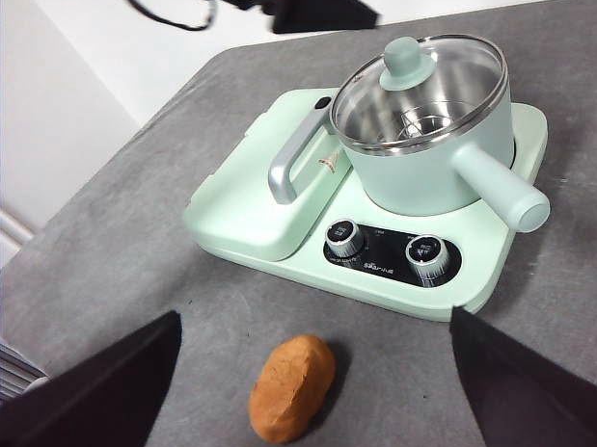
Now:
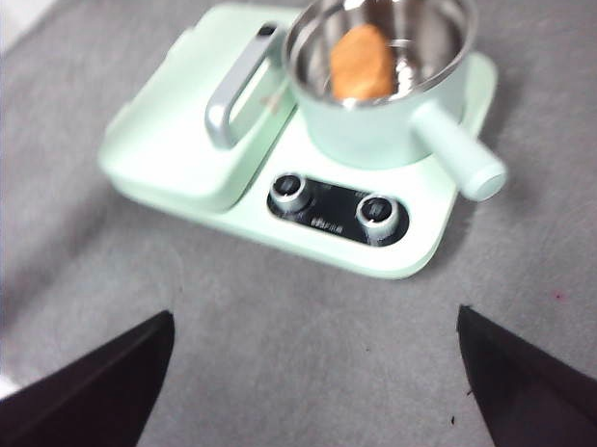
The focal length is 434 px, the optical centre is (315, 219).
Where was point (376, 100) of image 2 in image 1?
[417, 145]
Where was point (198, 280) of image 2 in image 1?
[263, 327]
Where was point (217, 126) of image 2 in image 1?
[278, 182]
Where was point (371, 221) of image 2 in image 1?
[422, 260]
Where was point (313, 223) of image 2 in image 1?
[367, 265]
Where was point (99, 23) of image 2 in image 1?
[198, 117]
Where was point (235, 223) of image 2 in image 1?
[296, 269]
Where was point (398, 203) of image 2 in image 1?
[448, 242]
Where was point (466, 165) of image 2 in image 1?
[506, 196]
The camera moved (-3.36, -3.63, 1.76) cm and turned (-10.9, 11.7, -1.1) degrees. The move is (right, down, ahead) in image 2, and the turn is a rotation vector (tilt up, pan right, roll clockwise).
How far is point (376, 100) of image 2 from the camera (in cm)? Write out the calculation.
Same point in image 1: (417, 145)
Lens distortion: small
Corrected for the turn = (417, 145) rotated by (10.9, -11.7, 1.1) degrees = (331, 60)
Parallax in x = 331 - 376 = -45 px
Pixels from centre = 331 - 315 = 16 px
Depth = (focal length * move right - pixels from centre * move ahead) / parallax = (434 * (-3.36) - 16 * 1.76) / (-45) = (-1458.24 - 28.16) / (-45) = -1486.4 / (-45) = 33.0 cm
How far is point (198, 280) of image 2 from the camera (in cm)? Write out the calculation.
Same point in image 1: (263, 327)
Lens distortion: small
Corrected for the turn = (263, 327) rotated by (10.9, -11.7, 1.1) degrees = (171, 243)
Parallax in y = 243 - 280 = -37 px
Pixels from centre = 243 - 219 = 24 px
Depth = (focal length * move down - pixels from centre * move ahead) / parallax = (434 * (-3.63) - 24 * 1.76) / (-37) = (-1575.42 - 42.24) / (-37) = -1617.66 / (-37) = 43.7 cm
